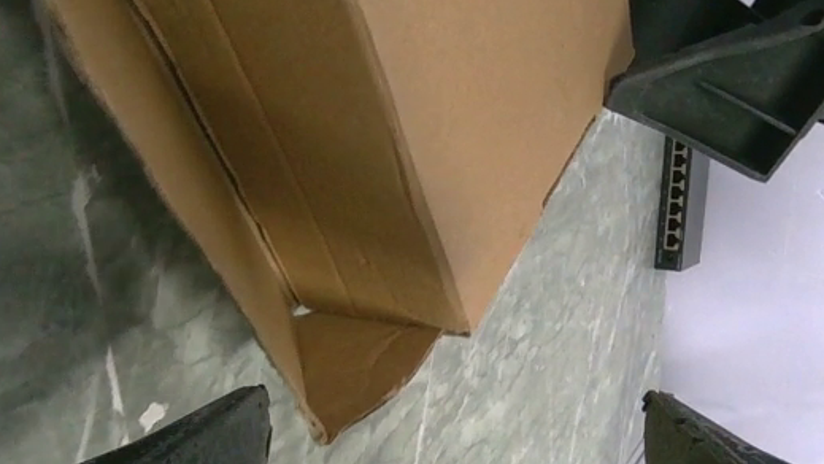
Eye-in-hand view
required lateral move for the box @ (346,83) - left
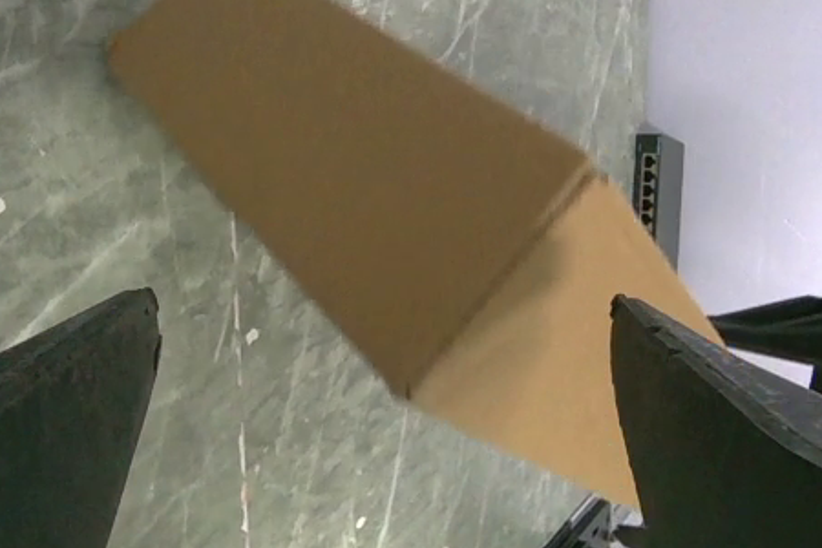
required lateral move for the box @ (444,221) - right
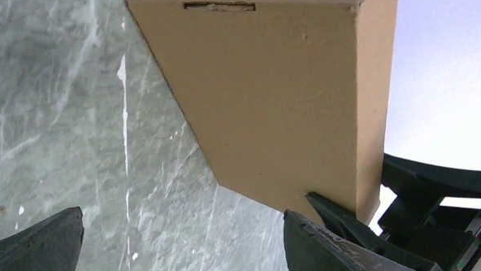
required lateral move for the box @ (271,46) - right
